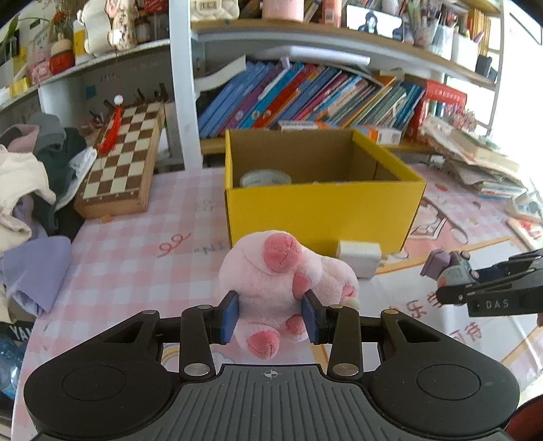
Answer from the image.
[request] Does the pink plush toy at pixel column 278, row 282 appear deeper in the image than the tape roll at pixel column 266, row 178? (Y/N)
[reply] N
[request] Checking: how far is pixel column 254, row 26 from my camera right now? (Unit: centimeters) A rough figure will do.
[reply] ~39 cm
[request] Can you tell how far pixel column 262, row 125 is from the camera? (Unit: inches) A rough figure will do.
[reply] ~23 in
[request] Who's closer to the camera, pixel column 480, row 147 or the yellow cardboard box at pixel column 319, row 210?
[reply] the yellow cardboard box at pixel column 319, row 210
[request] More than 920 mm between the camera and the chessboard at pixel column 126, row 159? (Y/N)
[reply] N
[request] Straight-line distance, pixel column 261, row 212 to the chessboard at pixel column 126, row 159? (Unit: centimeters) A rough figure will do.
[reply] ~33 cm
